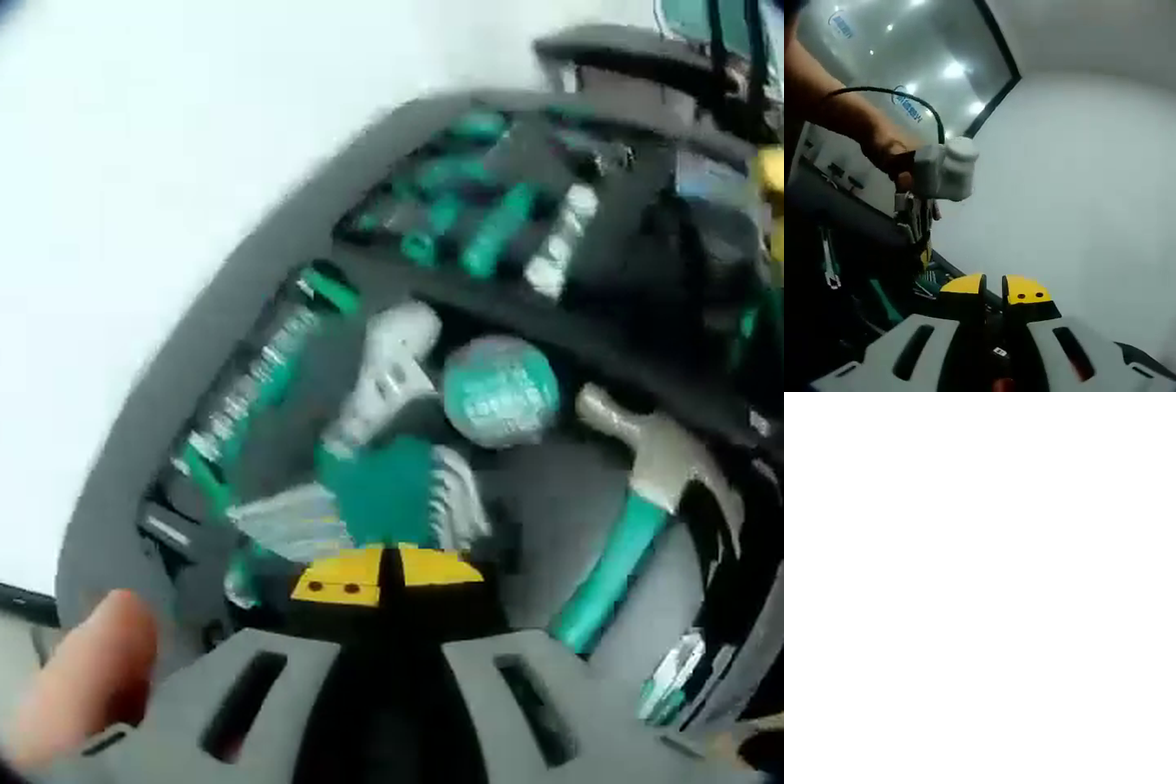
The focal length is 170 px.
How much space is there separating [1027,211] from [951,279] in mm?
417

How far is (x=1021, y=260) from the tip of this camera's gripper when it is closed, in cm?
52.6

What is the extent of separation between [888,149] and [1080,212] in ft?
2.086

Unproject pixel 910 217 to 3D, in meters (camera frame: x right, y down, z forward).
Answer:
(-0.079, 0.024, 0.183)

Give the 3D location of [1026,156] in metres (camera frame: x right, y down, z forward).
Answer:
(0.227, -0.198, 0.821)

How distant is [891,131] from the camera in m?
0.189

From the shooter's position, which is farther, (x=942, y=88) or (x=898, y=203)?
(x=942, y=88)

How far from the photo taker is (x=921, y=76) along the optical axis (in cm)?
73.6

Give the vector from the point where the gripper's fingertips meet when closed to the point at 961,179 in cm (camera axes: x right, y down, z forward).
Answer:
(-4.2, -7.2, 4.8)

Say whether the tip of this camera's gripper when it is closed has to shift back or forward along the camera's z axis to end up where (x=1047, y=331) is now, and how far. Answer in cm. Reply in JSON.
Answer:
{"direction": "back", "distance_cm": 7.8}

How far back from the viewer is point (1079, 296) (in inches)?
17.13

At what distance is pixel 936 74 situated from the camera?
0.797 m

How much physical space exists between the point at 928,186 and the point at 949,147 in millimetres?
45

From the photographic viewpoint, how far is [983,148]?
997 millimetres

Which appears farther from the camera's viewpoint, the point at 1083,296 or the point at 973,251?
the point at 973,251

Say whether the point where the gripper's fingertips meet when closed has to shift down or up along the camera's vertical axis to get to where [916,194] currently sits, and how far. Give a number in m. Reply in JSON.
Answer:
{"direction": "up", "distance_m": 0.056}

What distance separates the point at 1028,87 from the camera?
1.157 meters

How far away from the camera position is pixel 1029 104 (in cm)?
103.1

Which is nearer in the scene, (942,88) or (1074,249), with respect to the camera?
(1074,249)

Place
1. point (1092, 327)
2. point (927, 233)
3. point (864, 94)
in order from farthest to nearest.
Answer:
point (864, 94), point (1092, 327), point (927, 233)

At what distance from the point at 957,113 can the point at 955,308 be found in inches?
43.68

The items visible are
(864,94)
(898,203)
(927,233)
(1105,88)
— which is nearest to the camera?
(898,203)

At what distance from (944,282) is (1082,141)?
0.817 m

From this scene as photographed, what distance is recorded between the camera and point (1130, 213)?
1.503ft

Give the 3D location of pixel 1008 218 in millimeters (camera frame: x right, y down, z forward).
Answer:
(117, 94, 710)

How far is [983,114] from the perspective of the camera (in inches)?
45.27

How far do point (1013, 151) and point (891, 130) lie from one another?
75.9 centimetres
